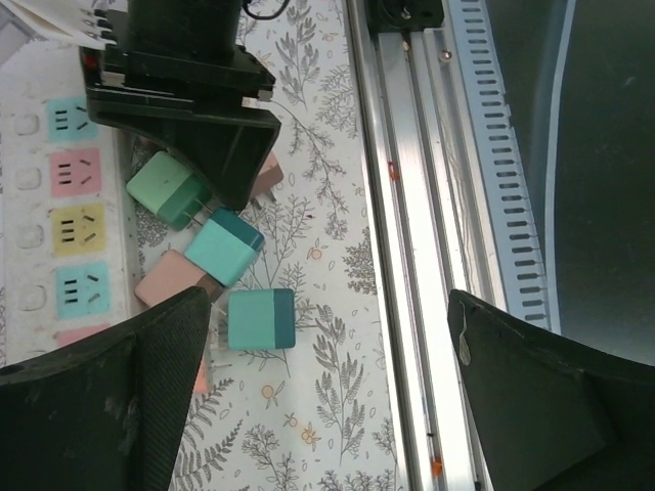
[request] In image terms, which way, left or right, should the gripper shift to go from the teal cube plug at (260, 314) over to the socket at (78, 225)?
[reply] Left
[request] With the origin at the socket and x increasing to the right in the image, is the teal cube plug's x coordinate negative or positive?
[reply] Positive
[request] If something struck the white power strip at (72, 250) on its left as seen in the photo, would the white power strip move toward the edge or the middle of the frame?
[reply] The middle
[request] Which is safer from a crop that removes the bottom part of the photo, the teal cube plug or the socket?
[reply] The socket
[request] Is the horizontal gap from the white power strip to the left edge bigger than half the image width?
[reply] No
